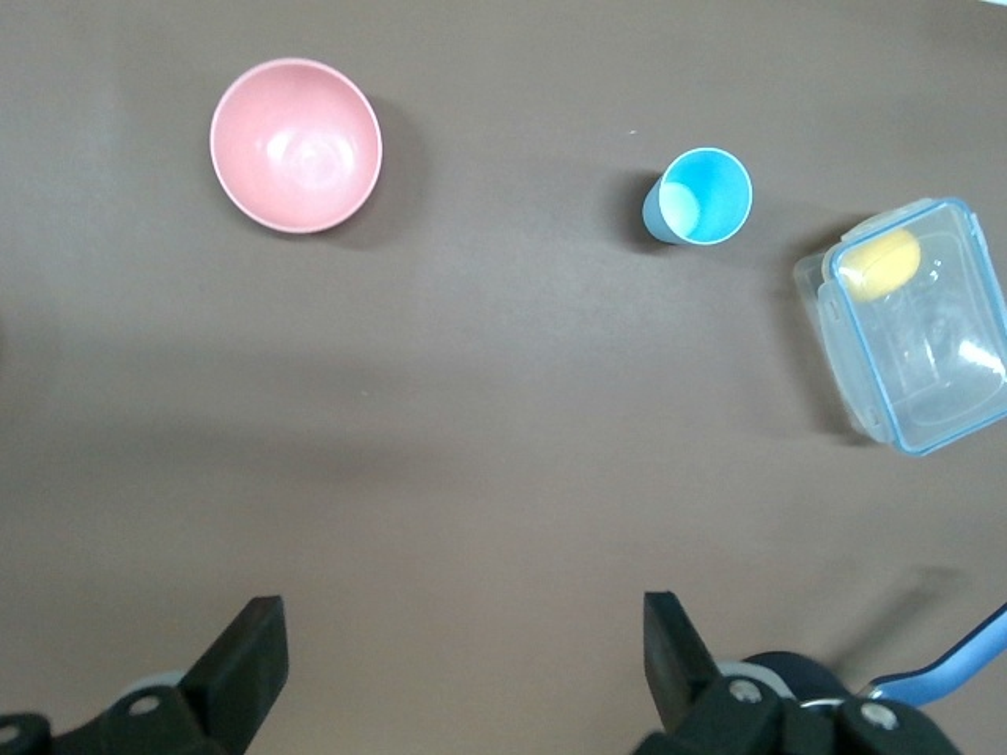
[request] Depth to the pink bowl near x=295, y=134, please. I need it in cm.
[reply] Around 52.7 cm
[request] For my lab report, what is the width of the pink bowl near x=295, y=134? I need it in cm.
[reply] Around 13.7 cm
